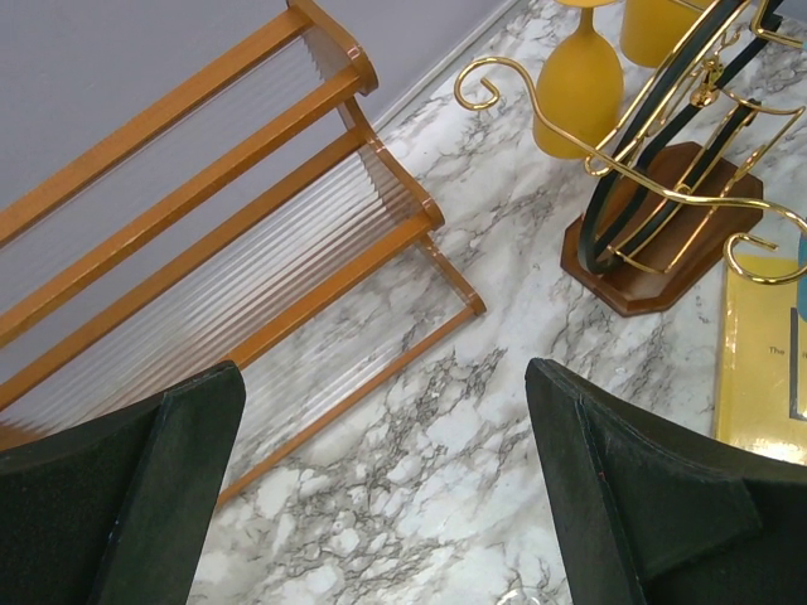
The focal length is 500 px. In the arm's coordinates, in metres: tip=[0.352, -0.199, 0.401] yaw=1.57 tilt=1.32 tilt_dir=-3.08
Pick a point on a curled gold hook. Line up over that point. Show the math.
Curled gold hook: pixel (685, 198)
Going straight down, the gripper lands at: (486, 488)
Offset right in the image ≈ 0.144 m
Offset up in the image ≈ 0.131 m
Image right, in the arm's axes = (cos(yaw), sin(yaw)) = (cos(1.57), sin(1.57)) = (0.001, 1.000)
Image up, in the arm's axes = (-sin(yaw), cos(yaw)) = (-1.000, 0.001)
Move = offset right · image right + offset up · image up = 0.144 · (0.001, 1.000) + 0.131 · (-1.000, 0.001) = (-0.131, 0.144) m
Target = tip + move = (0.352, -0.199) + (-0.131, 0.144) = (0.221, -0.055) m
Length of the move = √((-0.131)² + 0.144²) = 0.195 m
Already lined up (within 0.02 m)? 0.195 ≥ 0.02, so no
